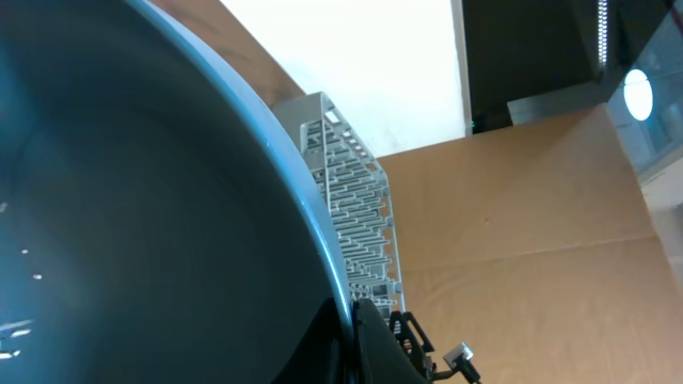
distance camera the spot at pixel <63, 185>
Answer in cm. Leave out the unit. 13.6
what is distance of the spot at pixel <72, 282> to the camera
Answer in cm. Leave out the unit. 14.4
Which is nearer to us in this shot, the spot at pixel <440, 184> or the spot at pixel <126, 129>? spot at pixel <126, 129>
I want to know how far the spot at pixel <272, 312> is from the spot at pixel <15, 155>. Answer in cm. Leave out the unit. 11.5
